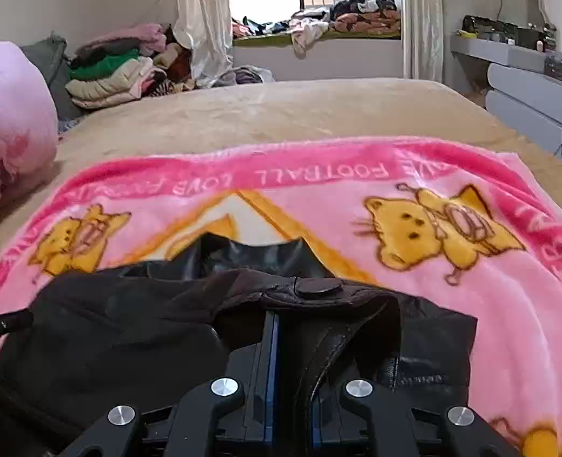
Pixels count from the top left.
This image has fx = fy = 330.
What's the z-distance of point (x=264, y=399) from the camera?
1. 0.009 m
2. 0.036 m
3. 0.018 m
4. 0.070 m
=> 4.
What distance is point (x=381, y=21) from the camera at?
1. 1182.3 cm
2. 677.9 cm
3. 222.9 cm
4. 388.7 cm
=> 3.
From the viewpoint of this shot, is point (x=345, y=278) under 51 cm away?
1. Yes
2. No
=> 1.
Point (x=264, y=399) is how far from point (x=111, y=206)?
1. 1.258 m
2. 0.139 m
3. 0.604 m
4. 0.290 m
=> 3.
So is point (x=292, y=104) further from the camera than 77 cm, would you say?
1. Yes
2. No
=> 1.
